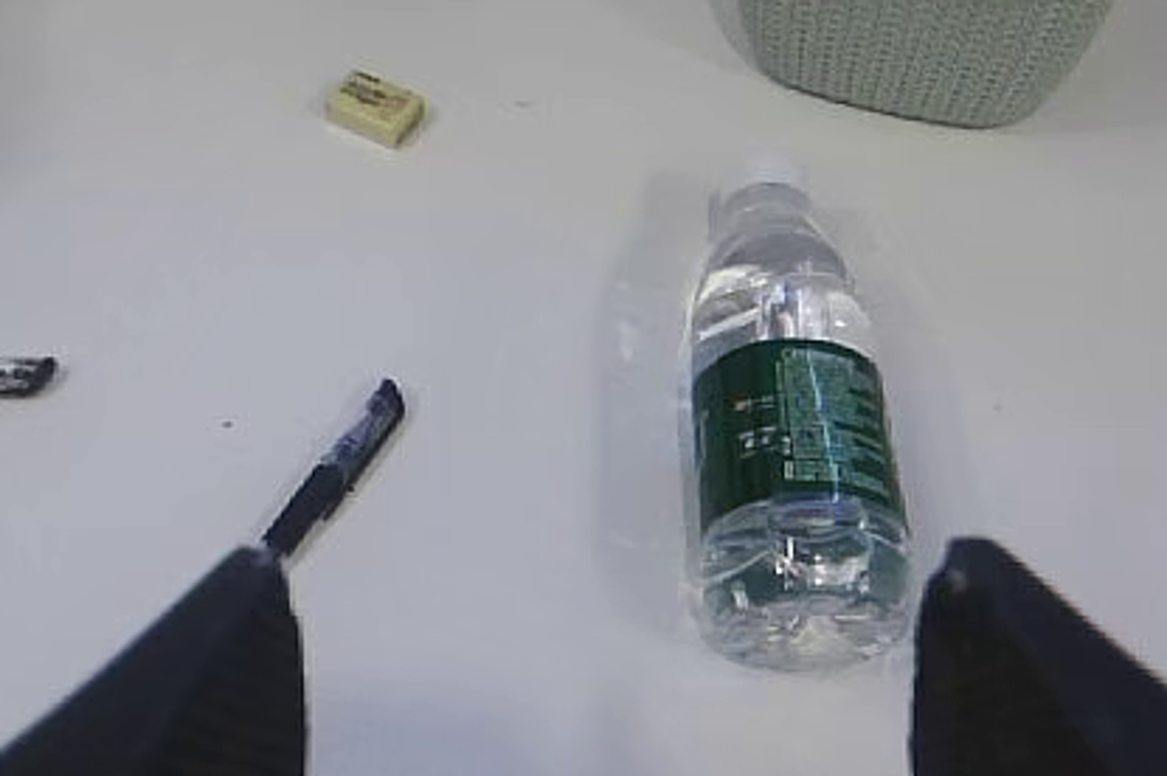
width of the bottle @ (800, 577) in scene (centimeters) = 5.8
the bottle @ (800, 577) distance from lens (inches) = 14.7
